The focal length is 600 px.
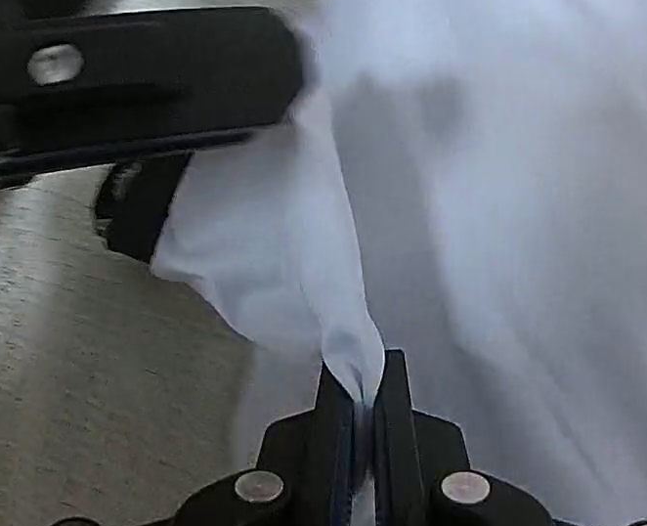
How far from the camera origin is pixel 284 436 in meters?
0.111

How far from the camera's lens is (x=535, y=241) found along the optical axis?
18.5 centimetres

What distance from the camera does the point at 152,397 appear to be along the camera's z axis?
7.52 inches

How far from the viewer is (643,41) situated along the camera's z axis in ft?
0.629

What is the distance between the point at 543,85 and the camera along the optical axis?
19.5 centimetres
